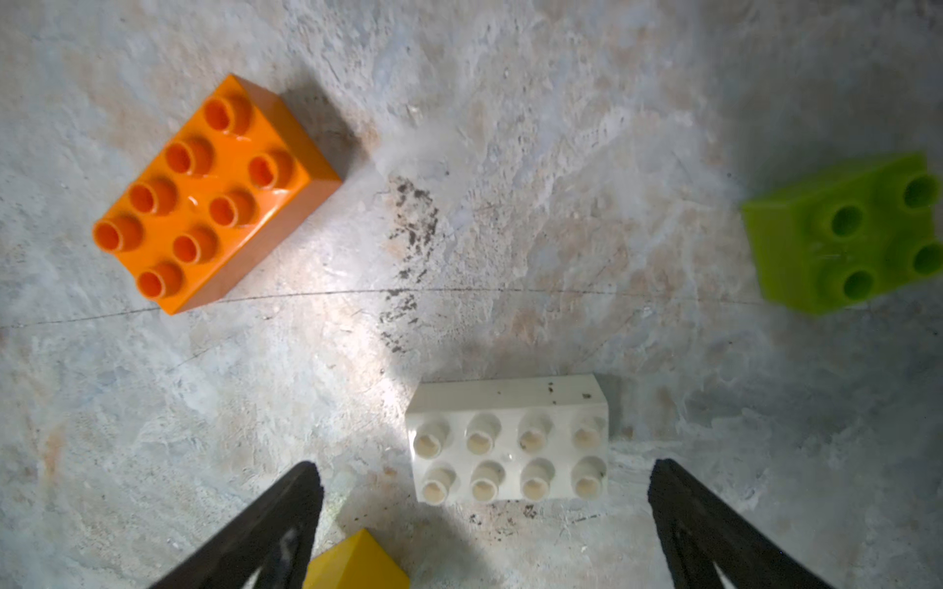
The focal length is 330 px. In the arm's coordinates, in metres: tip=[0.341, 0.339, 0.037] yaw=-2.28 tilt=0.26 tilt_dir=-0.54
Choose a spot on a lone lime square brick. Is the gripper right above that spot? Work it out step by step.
Lone lime square brick: at (846, 234)
Going straight down, the gripper lands at: (483, 451)
Offset right in the picture ≈ 0.091 m
Offset up in the picture ≈ 0.066 m
Picture right, in the arm's axes = (cos(yaw), sin(yaw)) = (cos(-2.28), sin(-2.28)) = (-0.651, -0.759)
Picture up, in the arm's axes = (-sin(yaw), cos(yaw)) = (0.759, -0.651)
Move = offset right * picture right + offset up * picture up = 0.091 * (-0.651, -0.759) + 0.066 * (0.759, -0.651) = (-0.009, -0.112) m
Target = tip + move = (0.341, 0.339) + (-0.009, -0.112) = (0.332, 0.227) m
Distance to move = sqrt((-0.009)^2 + (-0.112)^2) = 0.112 m
Lined up (within 0.02 m)? 0.112 >= 0.02, so no
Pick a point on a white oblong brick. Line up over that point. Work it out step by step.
White oblong brick: at (509, 443)
Going straight down, the gripper lands at: (483, 451)
Offset right in the picture ≈ 0.008 m
Offset up in the picture ≈ 0.002 m
Picture right, in the arm's axes = (cos(yaw), sin(yaw)) = (cos(-2.28), sin(-2.28)) = (-0.651, -0.759)
Picture up, in the arm's axes = (-sin(yaw), cos(yaw)) = (0.759, -0.651)
Move = offset right * picture right + offset up * picture up = 0.008 * (-0.651, -0.759) + 0.002 * (0.759, -0.651) = (-0.004, -0.007) m
Target = tip + move = (0.341, 0.339) + (-0.004, -0.007) = (0.337, 0.332) m
Distance to move = sqrt((-0.004)^2 + (-0.007)^2) = 0.008 m
Lined up to begin with (within 0.02 m)? 0.008 < 0.02, so yes
